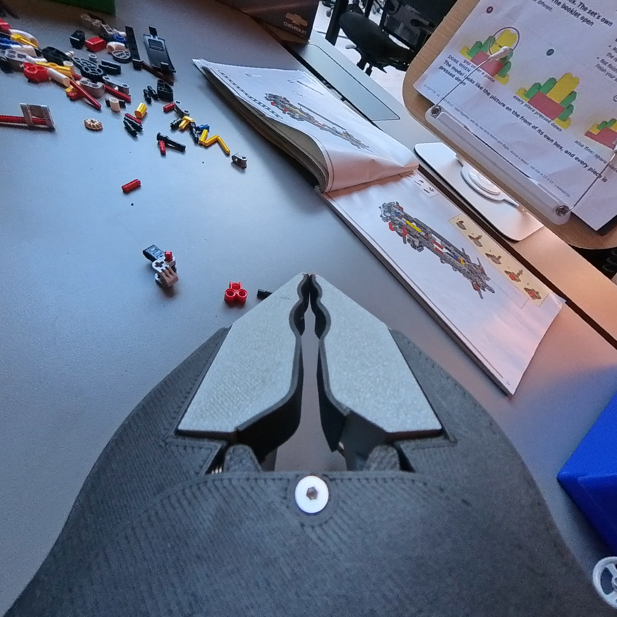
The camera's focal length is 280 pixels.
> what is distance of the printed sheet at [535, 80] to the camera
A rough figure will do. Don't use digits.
thirty-one centimetres
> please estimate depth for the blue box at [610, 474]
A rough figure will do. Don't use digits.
seventeen centimetres
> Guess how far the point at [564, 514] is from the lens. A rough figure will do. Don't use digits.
twenty centimetres
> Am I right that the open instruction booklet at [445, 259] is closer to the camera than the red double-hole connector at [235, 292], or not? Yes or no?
no
